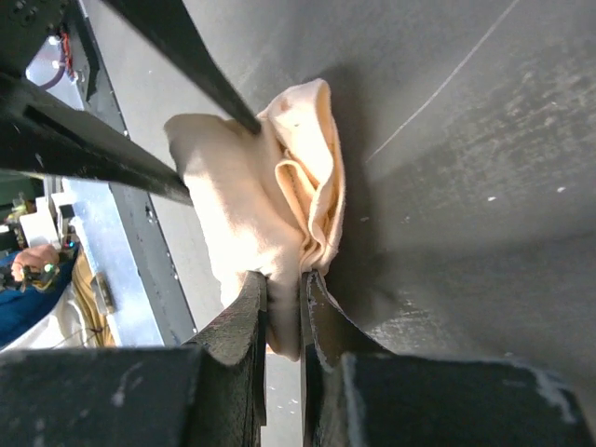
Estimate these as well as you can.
[request] Okay, pixel [422, 124] versus pixel [559, 93]: which one's closer to the camera?
[reply] pixel [559, 93]
[request] Okay, pixel [537, 193] versus pixel [225, 253]: which one's closer to the camera?
[reply] pixel [537, 193]
[request] Okay, pixel [585, 185] versus pixel [219, 169]: which one's closer to the camera?
[reply] pixel [585, 185]
[request] Camera distance of pixel [234, 150]? Measure in inches.
[reply] 5.5
